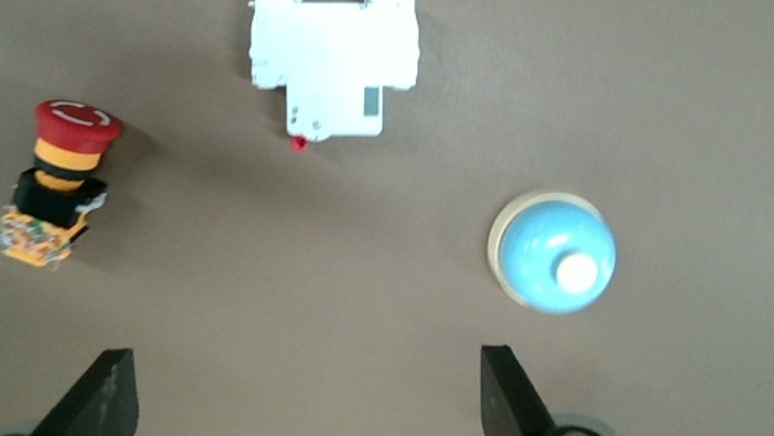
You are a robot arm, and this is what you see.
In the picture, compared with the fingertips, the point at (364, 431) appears lower.
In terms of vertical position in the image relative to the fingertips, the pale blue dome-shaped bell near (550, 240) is further up.
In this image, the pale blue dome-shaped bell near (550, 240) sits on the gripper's right.
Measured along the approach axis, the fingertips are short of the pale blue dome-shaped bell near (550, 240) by 5.1 inches.
